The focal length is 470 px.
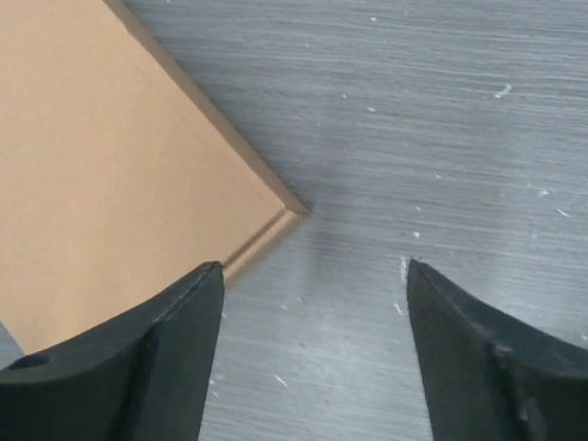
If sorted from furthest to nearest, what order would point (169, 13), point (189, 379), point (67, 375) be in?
point (169, 13) > point (189, 379) > point (67, 375)

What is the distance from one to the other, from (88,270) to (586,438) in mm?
283

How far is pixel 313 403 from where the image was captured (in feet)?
1.060

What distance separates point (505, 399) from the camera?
0.232 ft

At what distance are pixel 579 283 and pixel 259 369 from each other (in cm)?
22.1

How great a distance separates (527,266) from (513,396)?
0.261 metres

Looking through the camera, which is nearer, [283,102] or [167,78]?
[167,78]

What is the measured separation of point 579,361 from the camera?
2.69 inches

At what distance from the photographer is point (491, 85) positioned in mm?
307

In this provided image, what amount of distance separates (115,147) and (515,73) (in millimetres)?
262

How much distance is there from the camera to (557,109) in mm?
299

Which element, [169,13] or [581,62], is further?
[169,13]

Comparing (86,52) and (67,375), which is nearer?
(67,375)

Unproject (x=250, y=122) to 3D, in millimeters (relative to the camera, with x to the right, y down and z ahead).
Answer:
(-31, -70, 337)

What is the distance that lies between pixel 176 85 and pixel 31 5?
4.39 inches

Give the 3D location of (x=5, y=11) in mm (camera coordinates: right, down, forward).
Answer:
(-183, -133, 303)

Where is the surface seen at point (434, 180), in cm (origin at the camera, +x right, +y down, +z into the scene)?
(9.4, -2.7, 31.2)

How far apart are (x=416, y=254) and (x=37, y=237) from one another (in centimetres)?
24.1

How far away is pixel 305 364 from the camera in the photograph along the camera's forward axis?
32.5 cm

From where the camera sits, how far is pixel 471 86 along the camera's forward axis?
1.015 ft

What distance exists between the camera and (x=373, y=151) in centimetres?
32.0

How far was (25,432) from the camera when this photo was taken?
57mm

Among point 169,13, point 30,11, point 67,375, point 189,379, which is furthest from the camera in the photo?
point 169,13
